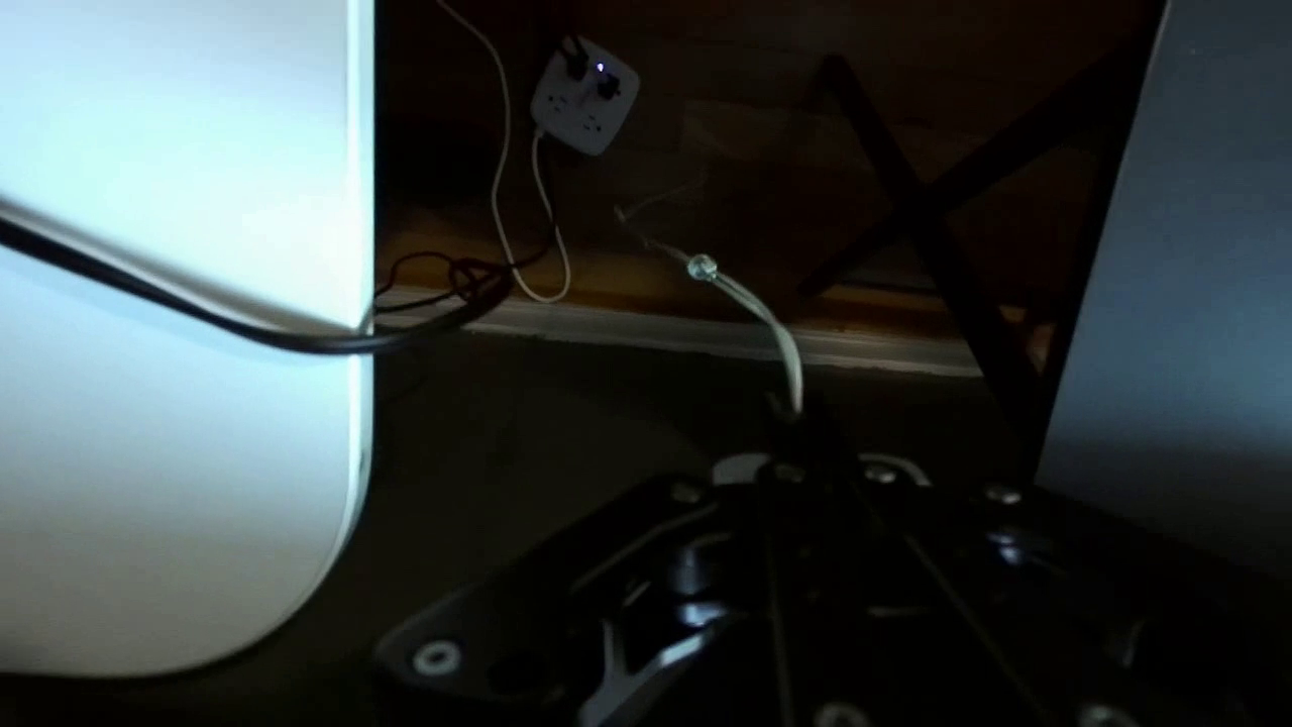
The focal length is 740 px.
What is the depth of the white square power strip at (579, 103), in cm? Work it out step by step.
Physical size: about 10.8 cm
Endpoints: (560, 140), (607, 53)
Size in the image = sqrt((607 - 560)^2 + (140 - 53)^2) = 99 px
Depth = focal length * physical size / size in the image = 740 * 10.8 / 99 = 80.7 cm
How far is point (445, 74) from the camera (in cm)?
84.8
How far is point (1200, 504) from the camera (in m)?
0.31
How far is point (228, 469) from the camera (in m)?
0.21
